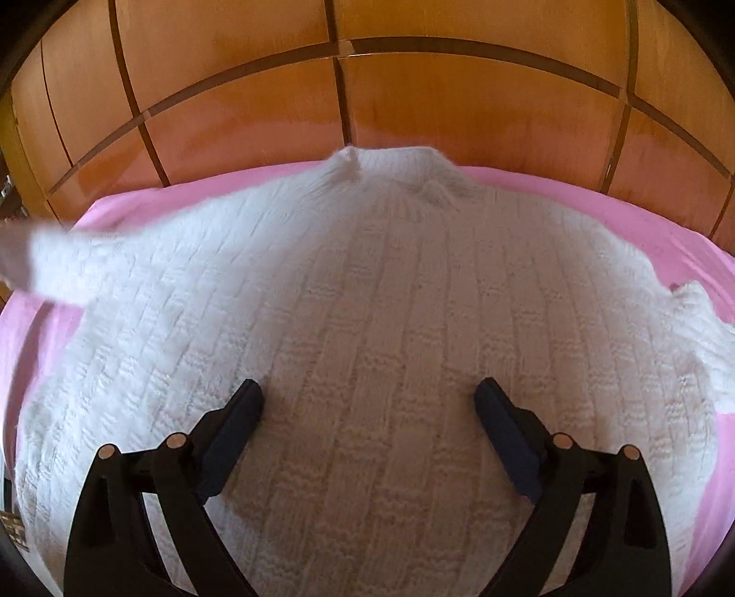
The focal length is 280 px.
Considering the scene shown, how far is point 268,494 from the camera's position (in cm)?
8.7

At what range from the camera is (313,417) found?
0.352 ft

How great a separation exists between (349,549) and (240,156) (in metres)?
0.44

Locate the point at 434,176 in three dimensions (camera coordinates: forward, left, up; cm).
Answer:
(19.7, -5.2, 10.0)

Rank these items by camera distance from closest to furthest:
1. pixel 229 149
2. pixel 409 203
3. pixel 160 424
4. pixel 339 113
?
pixel 160 424 → pixel 409 203 → pixel 339 113 → pixel 229 149

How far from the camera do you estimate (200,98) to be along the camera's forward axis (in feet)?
0.85

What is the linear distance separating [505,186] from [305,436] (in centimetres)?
27.4

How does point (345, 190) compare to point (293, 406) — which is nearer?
point (293, 406)

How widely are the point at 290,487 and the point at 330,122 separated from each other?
1.163ft

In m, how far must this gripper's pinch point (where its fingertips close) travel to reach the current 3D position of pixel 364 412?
0.02

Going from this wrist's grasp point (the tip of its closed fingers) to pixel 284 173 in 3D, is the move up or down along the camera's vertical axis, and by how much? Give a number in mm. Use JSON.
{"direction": "up", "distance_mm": 189}

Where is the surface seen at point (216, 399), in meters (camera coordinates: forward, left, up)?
(0.113, 0.070, -0.043)

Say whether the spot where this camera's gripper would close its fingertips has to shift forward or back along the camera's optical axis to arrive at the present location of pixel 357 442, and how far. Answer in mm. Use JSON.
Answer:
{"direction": "back", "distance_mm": 29}

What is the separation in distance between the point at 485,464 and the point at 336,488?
0.186 feet

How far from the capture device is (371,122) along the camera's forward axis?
282 mm

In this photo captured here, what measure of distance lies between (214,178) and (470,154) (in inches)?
13.25

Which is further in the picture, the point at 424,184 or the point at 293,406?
the point at 424,184

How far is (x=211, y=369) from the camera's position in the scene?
122 mm

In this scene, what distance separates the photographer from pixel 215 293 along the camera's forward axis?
0.503 ft

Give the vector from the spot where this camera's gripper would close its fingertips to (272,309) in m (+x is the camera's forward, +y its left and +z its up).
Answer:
(0.013, 0.050, 0.035)

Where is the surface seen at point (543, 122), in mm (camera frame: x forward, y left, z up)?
(224, -202, 212)

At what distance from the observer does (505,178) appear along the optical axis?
253 mm

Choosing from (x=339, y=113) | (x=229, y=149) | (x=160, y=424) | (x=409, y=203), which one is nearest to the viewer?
(x=160, y=424)

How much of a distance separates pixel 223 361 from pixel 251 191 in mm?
154

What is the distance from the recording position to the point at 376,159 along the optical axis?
20.8 centimetres

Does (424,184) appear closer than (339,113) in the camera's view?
Yes

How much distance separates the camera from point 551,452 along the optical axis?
2.47 inches
